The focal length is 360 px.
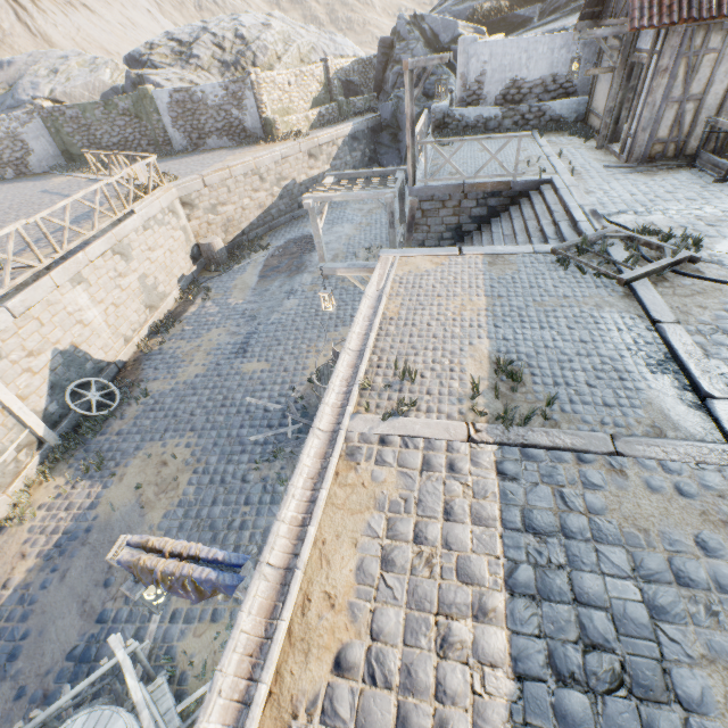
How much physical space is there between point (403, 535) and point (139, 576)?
270cm

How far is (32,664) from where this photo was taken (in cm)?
571

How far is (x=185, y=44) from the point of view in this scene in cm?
2627

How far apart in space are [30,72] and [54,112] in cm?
550

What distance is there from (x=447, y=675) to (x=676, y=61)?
13033 mm

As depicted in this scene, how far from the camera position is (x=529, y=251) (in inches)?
279

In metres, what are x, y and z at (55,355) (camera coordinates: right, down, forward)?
(-7.91, -0.22, 9.32)

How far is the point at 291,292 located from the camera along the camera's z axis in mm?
13836

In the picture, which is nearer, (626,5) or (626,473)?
(626,473)

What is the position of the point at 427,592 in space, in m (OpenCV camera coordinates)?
(0.51, 1.84, 2.93)

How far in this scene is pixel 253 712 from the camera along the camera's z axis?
2449 millimetres

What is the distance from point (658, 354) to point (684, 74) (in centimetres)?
889

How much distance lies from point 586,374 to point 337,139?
21.5 metres

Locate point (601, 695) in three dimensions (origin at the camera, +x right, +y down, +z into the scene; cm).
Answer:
(154, 216, 237)

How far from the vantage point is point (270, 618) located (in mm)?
2904

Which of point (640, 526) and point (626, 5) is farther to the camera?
point (626, 5)

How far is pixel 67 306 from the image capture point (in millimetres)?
9773

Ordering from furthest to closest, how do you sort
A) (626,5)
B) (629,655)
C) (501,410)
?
1. (626,5)
2. (501,410)
3. (629,655)

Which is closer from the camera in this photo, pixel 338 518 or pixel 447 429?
pixel 338 518

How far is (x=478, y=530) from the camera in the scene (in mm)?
3244

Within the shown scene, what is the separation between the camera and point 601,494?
3.36m

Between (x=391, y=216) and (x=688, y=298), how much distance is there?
8.80 meters

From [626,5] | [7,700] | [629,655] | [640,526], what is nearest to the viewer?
[629,655]
